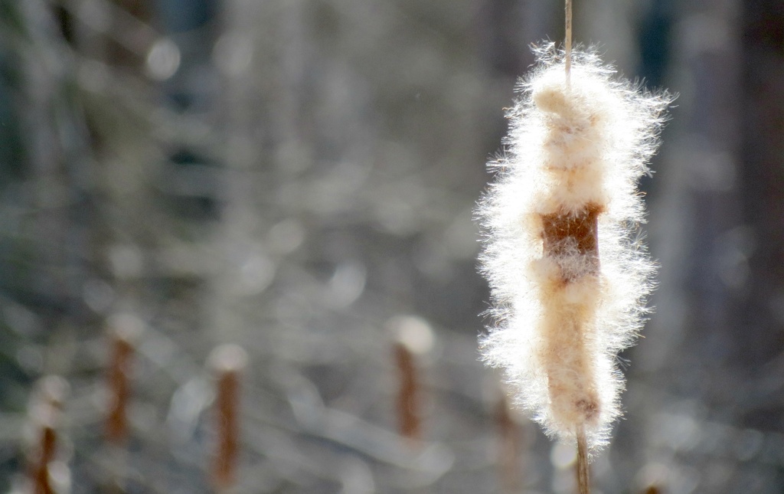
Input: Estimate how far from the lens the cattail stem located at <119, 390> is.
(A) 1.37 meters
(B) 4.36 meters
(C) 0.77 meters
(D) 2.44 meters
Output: A
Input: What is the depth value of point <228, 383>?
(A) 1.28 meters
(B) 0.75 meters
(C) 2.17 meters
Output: A
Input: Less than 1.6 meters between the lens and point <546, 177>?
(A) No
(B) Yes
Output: B
